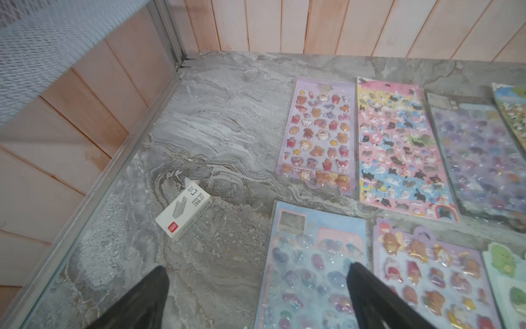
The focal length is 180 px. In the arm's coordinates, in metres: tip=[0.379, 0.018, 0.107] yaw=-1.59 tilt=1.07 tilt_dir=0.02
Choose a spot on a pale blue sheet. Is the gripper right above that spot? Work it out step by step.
Pale blue sheet: at (313, 256)
Going straight down, the gripper lands at: (265, 286)
Gap right in the picture ≈ 0.048 m
Gap up in the picture ≈ 0.023 m
Picture right, in the arm's axes = (cos(yaw), sin(yaw)) = (cos(-1.59), sin(-1.59)) = (-0.019, -1.000)
Picture up, in the arm's axes = (-sin(yaw), cos(yaw)) = (1.000, -0.019)
Move = gap right * picture right + gap up * picture up = 0.048 * (-0.019, -1.000) + 0.023 * (1.000, -0.019) = (0.022, -0.048) m
New position = tip + move = (0.379, 0.018) + (0.022, -0.048) = (0.401, -0.030) m
Length of the move = sqrt(0.022^2 + (-0.048)^2) = 0.053 m
Lined up (within 0.02 m)? 0.053 >= 0.02, so no
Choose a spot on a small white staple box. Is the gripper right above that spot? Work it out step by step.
Small white staple box: at (183, 212)
Going straight down, the gripper lands at: (265, 286)
Gap right in the picture ≈ -0.086 m
Gap up in the picture ≈ 0.063 m
Picture right, in the arm's axes = (cos(yaw), sin(yaw)) = (cos(-1.59), sin(-1.59)) = (-0.019, -1.000)
Picture up, in the arm's axes = (-sin(yaw), cos(yaw)) = (1.000, -0.019)
Move = gap right * picture right + gap up * picture up = -0.086 * (-0.019, -1.000) + 0.063 * (1.000, -0.019) = (0.065, 0.085) m
New position = tip + move = (0.379, 0.018) + (0.065, 0.085) = (0.444, 0.103) m
Length of the move = sqrt(0.065^2 + 0.085^2) = 0.107 m
Lined up (within 0.02 m)? 0.107 >= 0.02, so no
